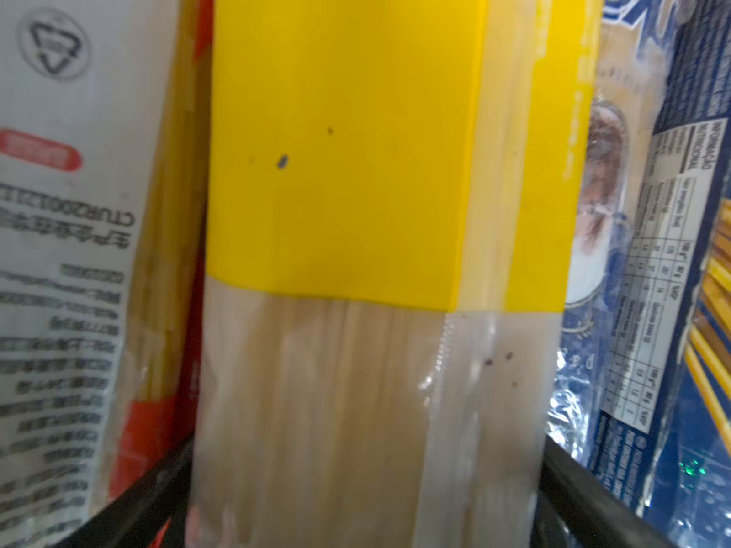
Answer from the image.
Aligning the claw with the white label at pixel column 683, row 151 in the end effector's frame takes 4.3 in to the right and 2.8 in up.
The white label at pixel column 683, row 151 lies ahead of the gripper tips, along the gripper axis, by 1.8 in.
